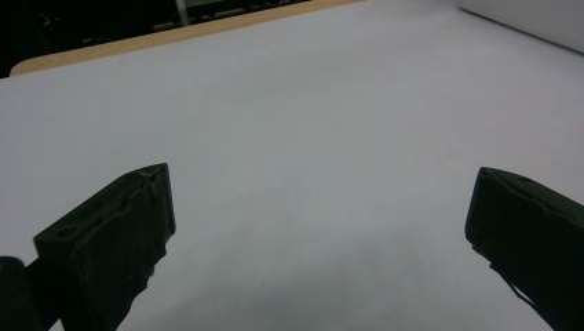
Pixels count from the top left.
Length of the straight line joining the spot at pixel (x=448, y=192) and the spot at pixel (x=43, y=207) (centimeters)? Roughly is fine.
Approximately 27 centimeters
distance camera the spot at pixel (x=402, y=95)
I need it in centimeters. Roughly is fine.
Approximately 28 centimeters
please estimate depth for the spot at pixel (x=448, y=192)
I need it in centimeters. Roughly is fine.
Approximately 20 centimeters
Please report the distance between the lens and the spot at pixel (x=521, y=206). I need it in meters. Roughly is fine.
Approximately 0.07 meters
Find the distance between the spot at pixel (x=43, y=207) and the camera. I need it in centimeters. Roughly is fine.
Approximately 20 centimeters
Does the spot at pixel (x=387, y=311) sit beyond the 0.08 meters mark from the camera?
Yes
